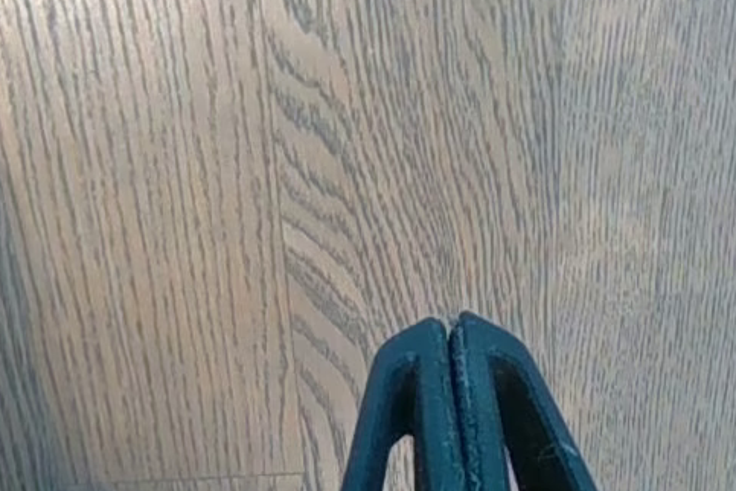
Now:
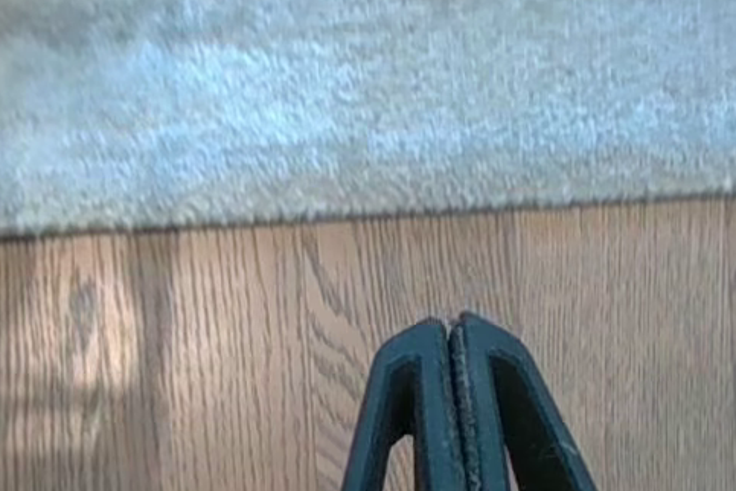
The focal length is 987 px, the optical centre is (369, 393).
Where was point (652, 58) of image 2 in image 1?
out of view
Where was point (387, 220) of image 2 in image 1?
out of view
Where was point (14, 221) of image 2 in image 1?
out of view
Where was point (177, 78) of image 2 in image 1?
out of view
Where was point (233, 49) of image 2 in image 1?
out of view
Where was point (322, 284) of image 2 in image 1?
out of view
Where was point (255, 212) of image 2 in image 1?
out of view
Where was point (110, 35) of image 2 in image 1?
out of view
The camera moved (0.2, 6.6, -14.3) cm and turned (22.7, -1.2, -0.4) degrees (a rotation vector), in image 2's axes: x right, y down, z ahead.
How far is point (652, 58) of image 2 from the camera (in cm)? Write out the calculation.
In image 1: out of view, so can't triangulate
Estimated depth ~ 56.3 cm
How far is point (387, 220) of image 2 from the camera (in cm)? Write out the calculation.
In image 1: out of view, so can't triangulate
Estimated depth ~ 57.6 cm
